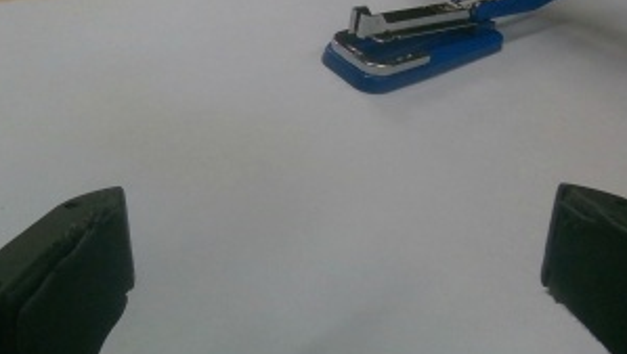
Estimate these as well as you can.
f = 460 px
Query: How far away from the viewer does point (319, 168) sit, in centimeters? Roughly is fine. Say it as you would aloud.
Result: twenty-three centimetres
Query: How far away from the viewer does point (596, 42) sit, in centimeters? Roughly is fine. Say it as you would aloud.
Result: thirty-six centimetres
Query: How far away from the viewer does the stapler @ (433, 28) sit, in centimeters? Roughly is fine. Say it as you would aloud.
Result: thirty centimetres
